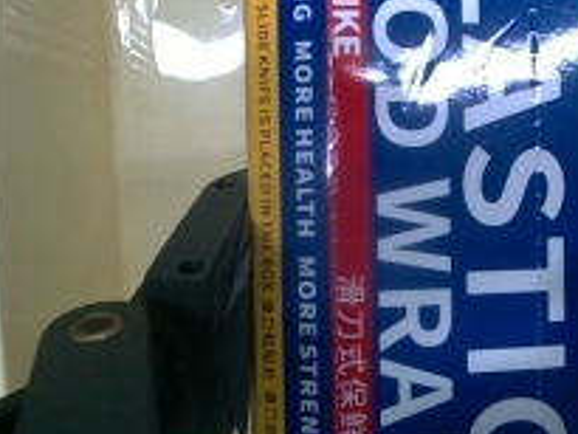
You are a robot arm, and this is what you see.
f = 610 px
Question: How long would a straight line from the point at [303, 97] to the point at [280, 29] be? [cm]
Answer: roughly 1 cm

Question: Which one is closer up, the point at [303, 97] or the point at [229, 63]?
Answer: the point at [303, 97]

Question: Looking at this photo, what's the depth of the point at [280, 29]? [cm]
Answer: roughly 8 cm

